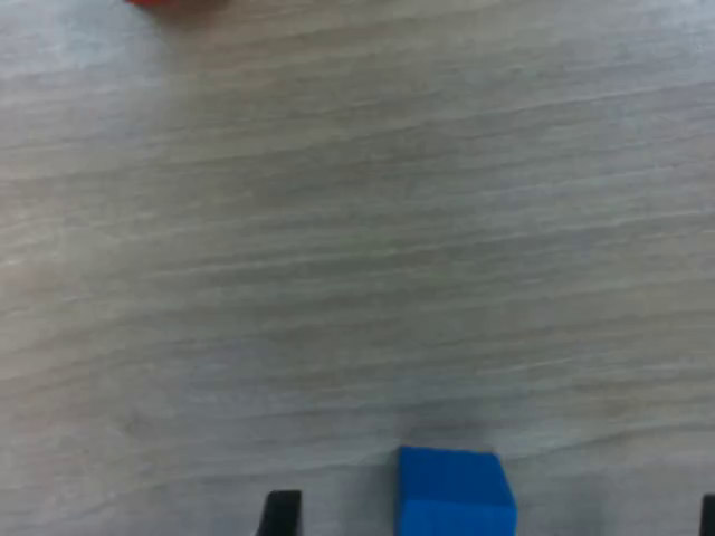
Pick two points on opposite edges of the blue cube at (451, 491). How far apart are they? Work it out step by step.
Physical size ≈ 2.6 cm
Opposite edges: (399, 491), (511, 491)
Size in the image = 511 - 399 = 112 px
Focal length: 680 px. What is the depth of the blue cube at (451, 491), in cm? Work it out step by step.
Distance = focal length * physical size / size in the image = 680 * 2.6 / 112 = 15.8 cm
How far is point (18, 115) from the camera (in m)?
0.162
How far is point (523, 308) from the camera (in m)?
0.168
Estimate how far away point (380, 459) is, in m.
0.177
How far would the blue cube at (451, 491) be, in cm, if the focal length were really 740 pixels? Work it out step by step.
Distance = focal length * physical size / size in the image = 740 * 2.6 / 112 = 17.2 cm
